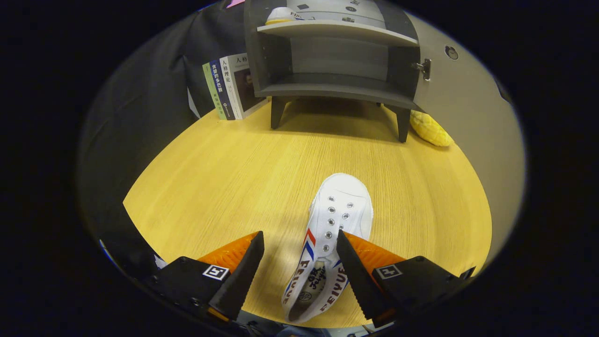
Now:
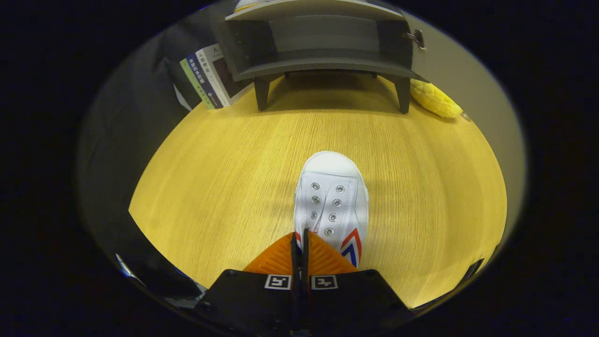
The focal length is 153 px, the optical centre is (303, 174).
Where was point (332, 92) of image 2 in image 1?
[339, 119]
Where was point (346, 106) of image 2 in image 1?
[351, 133]
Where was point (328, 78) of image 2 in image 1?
[336, 105]
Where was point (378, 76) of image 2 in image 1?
[382, 105]
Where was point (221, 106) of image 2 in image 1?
[233, 118]
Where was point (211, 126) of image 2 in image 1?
[222, 136]
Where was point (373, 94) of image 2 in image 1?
[375, 122]
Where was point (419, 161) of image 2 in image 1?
[411, 184]
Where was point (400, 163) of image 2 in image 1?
[395, 185]
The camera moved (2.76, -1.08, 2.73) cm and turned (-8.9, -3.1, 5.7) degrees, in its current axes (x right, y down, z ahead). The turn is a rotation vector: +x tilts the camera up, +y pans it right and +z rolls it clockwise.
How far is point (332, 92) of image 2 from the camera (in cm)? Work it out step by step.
Same point in image 1: (339, 119)
Lens distortion: too large to triangulate
Depth by eye ~ 33.5 cm
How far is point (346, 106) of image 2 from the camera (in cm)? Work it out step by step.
Same point in image 1: (351, 133)
Lens distortion: too large to triangulate
Depth by eye ~ 29.5 cm
